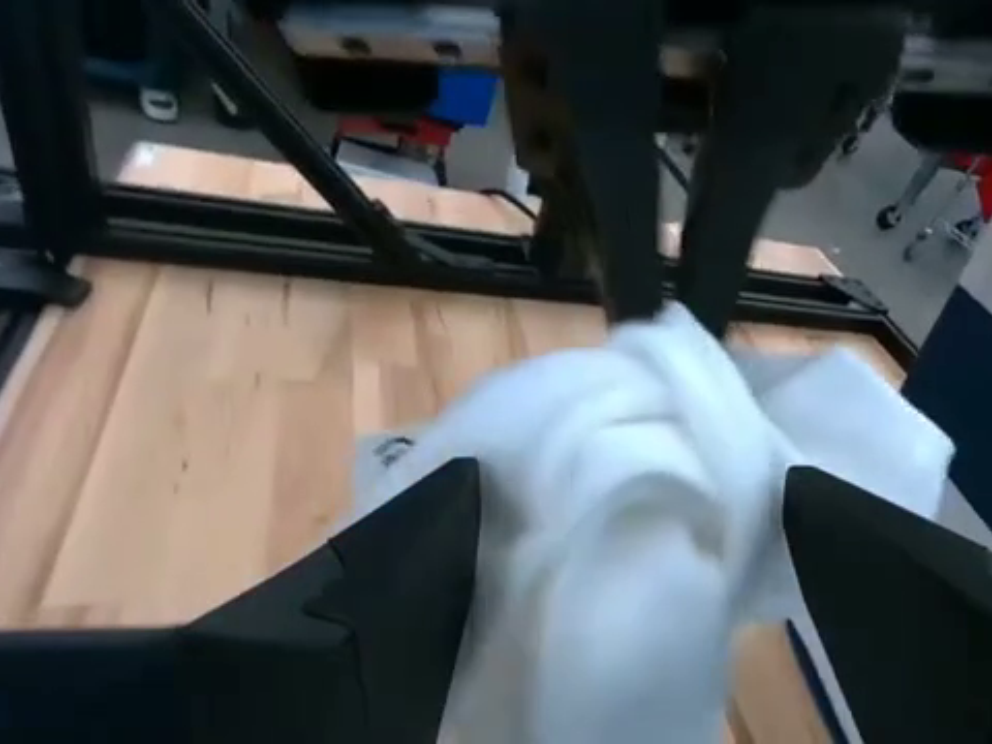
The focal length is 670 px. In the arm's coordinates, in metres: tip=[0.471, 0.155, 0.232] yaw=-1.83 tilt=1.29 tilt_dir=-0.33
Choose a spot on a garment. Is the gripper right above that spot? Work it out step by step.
Garment: pixel (631, 455)
Where the gripper would land: (637, 490)
Offset right in the picture ≈ -0.005 m
Offset up in the picture ≈ -0.005 m, ignoring height (the point only appears above the landing spot because of the viewpoint)
Picture right, in the arm's axes = (cos(yaw), sin(yaw)) = (cos(-1.83), sin(-1.83)) = (-0.256, -0.967)
Picture up, in the arm's axes = (-sin(yaw), cos(yaw)) = (0.967, -0.256)
Move = offset right · picture right + offset up · picture up = -0.005 · (-0.256, -0.967) + (-0.005) · (0.967, -0.256) = (-0.004, 0.006) m
Target = tip + move = (0.471, 0.155) + (-0.004, 0.006) = (0.467, 0.161) m
Length of the move = √((-0.004)² + 0.006²) = 0.007 m
Lined up (within 0.02 m)? 0.007 < 0.02, so yes
